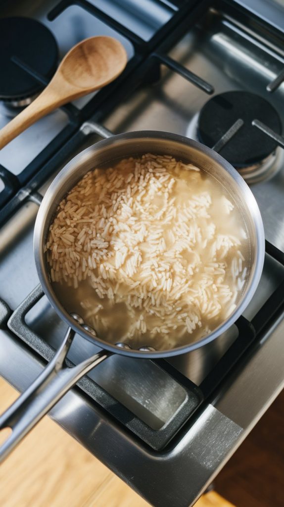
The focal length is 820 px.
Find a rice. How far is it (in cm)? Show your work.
Location: (149, 251)
Edges: (51, 224), (246, 279)
Size in the image = sqrt((246 - 51)^2 + (279 - 224)^2) = 203 px
Actual size: about 16.2 cm
Distance = focal length * actual size / size in the image = 820 * 16.2 / 203 = 65.4 cm
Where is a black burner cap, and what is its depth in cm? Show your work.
Location: (247, 133)
Edges: (203, 106), (276, 147)
Size in the image = sqrt((276 - 203)^2 + (147 - 106)^2) = 84 px
Actual size: about 7.4 cm
Distance = focal length * actual size / size in the image = 820 * 7.4 / 84 = 72.2 cm
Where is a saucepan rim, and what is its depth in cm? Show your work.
Location: (88, 156)
Edges: (38, 213), (260, 266)
Size in the image = sqrt((260 - 38)^2 + (266 - 213)^2) = 228 px
Actual size: about 17.7 cm
Distance = focal length * actual size / size in the image = 820 * 17.7 / 228 = 63.7 cm
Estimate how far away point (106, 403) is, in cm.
64.6
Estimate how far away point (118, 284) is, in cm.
64.8
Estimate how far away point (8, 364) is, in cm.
65.4
